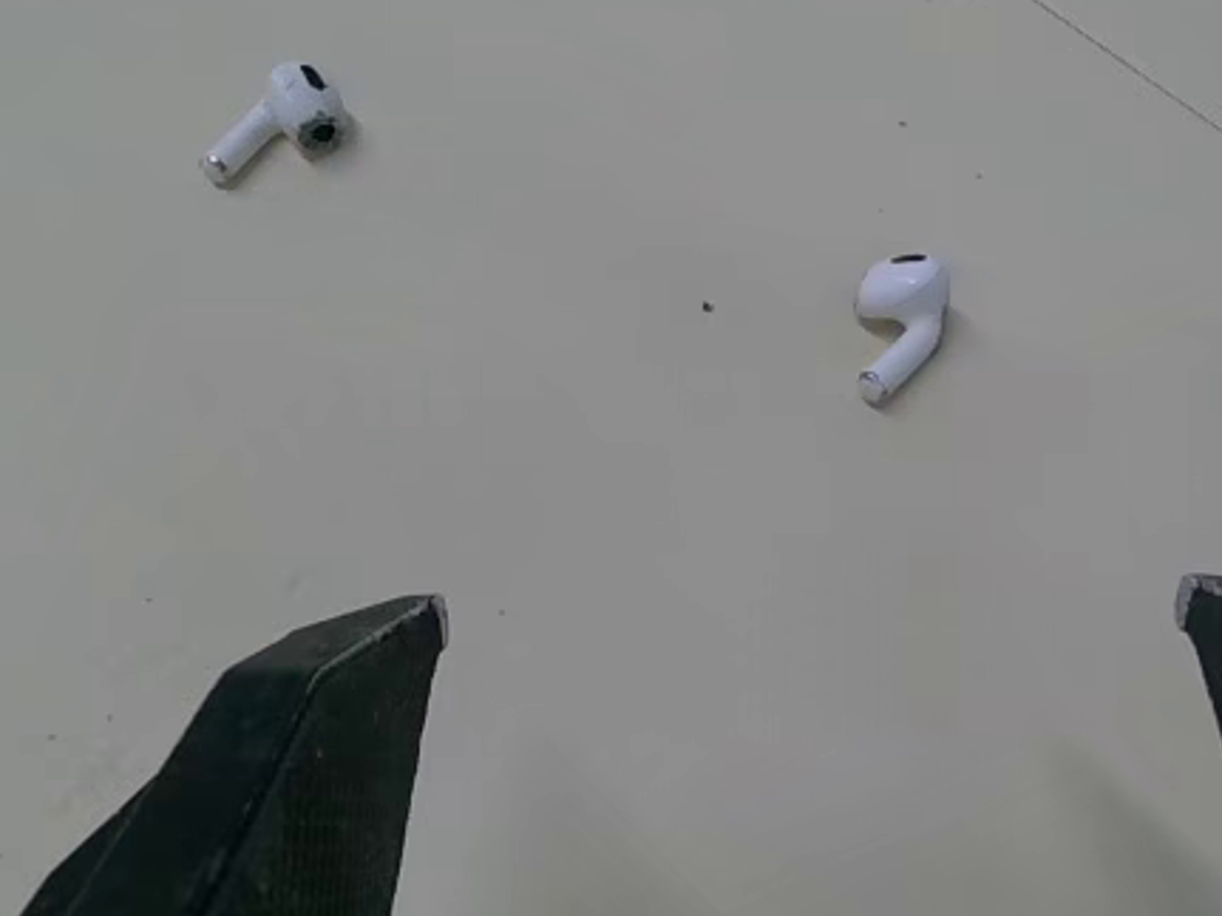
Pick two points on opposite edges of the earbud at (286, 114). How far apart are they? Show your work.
True span ≈ 2.3 cm
Edge pixels: (226, 134), (339, 97)
Span in the image = √((339 − 226)² + (134 − 97)²) = 119 px
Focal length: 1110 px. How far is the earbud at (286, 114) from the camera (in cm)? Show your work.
Depth = focal length × true span / span in the image = 1110 × 2.3 / 119 = 21.5 cm
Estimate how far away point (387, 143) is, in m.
0.234
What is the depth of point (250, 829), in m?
0.063
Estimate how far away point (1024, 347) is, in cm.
22.1
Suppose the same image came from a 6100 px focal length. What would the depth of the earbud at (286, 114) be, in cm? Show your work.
Depth = focal length × true span / span in the image = 6100 × 2.3 / 119 = 117.9 cm
